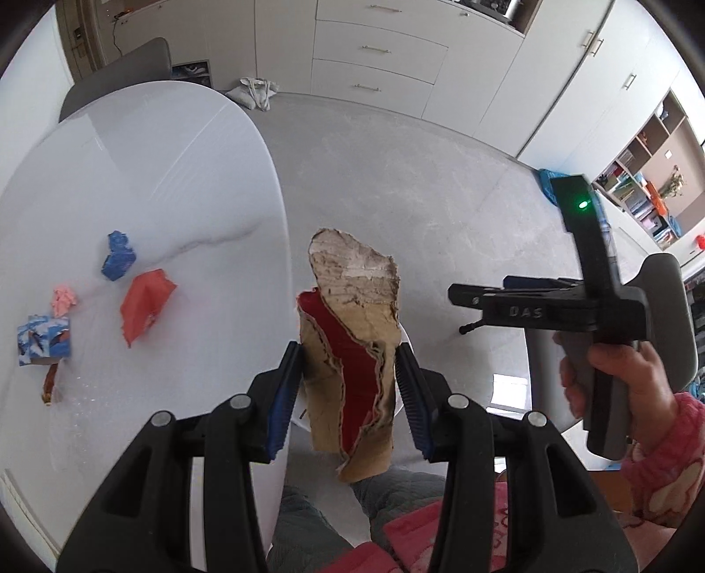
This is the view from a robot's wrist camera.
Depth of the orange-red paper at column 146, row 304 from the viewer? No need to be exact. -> Close to 0.18 m.
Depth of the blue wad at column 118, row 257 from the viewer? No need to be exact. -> Close to 0.19 m.
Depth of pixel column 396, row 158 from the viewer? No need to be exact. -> Close to 1.37 m.
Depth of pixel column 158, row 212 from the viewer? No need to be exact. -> Close to 0.24 m.
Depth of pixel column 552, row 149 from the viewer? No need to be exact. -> Close to 1.34 m.
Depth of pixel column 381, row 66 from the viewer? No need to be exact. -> Close to 1.22 m.
